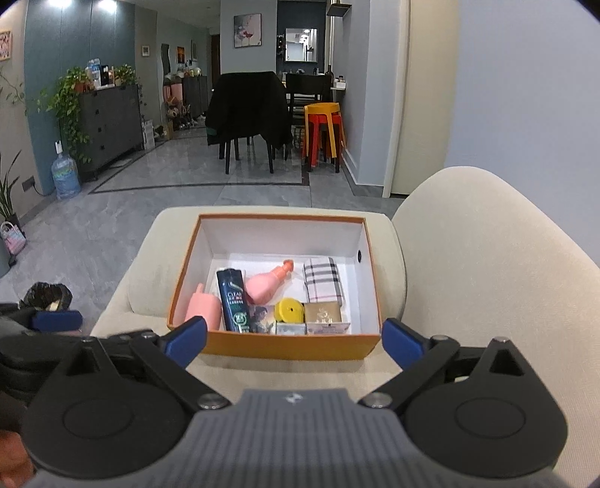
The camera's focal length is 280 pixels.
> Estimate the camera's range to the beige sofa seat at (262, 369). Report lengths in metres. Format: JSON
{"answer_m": 0.40}
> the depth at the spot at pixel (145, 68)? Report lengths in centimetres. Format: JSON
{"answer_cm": 315}
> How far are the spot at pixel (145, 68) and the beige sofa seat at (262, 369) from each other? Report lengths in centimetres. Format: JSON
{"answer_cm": 471}
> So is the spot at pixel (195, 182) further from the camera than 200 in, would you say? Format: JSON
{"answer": false}
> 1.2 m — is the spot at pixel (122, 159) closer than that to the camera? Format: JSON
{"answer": false}
